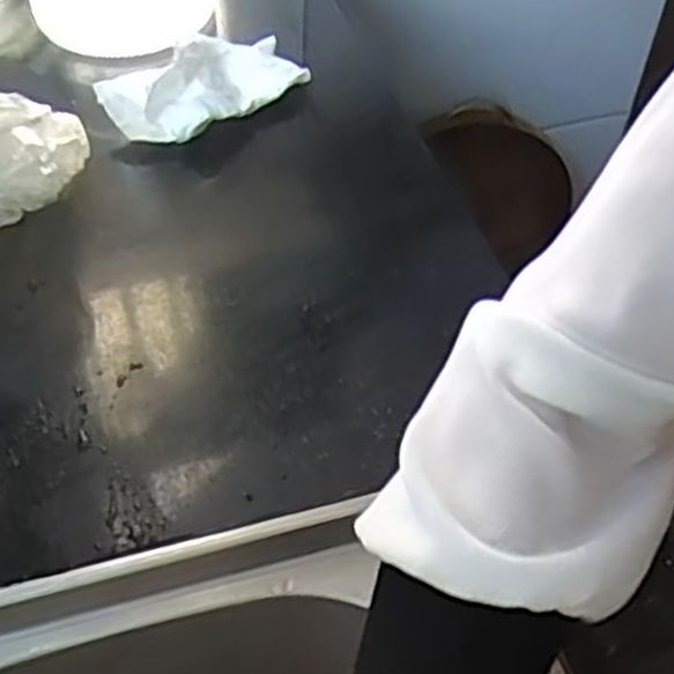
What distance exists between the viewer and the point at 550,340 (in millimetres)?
285

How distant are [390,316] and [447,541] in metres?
0.26

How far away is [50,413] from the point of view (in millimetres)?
469

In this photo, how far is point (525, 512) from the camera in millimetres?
295

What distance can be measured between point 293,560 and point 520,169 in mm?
1301

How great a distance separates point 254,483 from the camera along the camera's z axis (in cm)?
45.1

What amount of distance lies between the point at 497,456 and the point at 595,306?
0.197 feet

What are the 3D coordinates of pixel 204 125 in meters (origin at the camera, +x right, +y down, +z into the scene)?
(-0.100, -0.159, 0.645)

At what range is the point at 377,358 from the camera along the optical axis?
1.672 ft

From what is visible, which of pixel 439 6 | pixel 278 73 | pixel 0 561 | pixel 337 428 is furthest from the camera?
pixel 439 6

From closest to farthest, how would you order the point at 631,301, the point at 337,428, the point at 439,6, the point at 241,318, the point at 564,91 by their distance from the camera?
the point at 631,301 < the point at 337,428 < the point at 241,318 < the point at 439,6 < the point at 564,91

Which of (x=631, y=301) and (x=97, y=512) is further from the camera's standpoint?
(x=97, y=512)

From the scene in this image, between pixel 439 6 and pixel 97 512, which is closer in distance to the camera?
pixel 97 512

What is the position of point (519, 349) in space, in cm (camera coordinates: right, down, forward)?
(6.1, 0.4, 29.5)

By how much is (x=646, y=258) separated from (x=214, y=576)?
0.27 m

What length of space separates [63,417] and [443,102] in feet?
4.15

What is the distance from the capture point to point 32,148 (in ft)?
1.62

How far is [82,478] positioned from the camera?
446 millimetres

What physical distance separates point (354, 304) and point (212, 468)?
14.5 centimetres

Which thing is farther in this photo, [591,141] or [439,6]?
[591,141]

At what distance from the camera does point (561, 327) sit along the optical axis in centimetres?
28.2

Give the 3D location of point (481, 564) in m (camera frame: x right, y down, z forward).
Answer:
(0.046, 0.073, 0.280)

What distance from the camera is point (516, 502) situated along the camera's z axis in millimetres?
293
